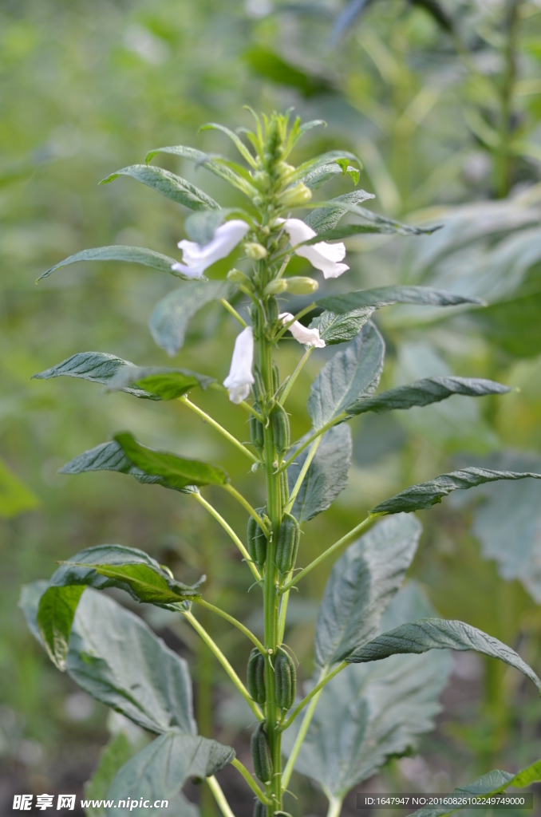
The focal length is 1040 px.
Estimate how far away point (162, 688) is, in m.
0.467
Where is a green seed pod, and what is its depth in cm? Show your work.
Location: (288, 543)
Edge pixels: (282, 573), (290, 514)
Size in pixels = sqrt((290 - 282)^2 + (573 - 514)^2) = 60 px
Actual size ≈ 2.2 cm
Distance = focal length * actual size / size in pixels = 1040 * 2.2 / 60 = 38.1 cm
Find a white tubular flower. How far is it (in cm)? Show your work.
Location: (211, 249)
Edge pixels: (175, 271), (246, 224)
Size in pixels = sqrt((246 - 175)^2 + (271 - 224)^2) = 85 px
Actual size ≈ 2.9 cm
Distance = focal length * actual size / size in pixels = 1040 * 2.9 / 85 = 35.5 cm
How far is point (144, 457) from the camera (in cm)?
34.8
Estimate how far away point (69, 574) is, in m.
0.376
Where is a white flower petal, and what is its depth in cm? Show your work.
Location: (241, 367)
Edge pixels: (235, 402), (246, 326)
Size in pixels = sqrt((246 - 235)^2 + (402 - 326)^2) = 77 px
Actual size ≈ 2.6 cm
Distance = focal length * actual size / size in pixels = 1040 * 2.6 / 77 = 35.1 cm
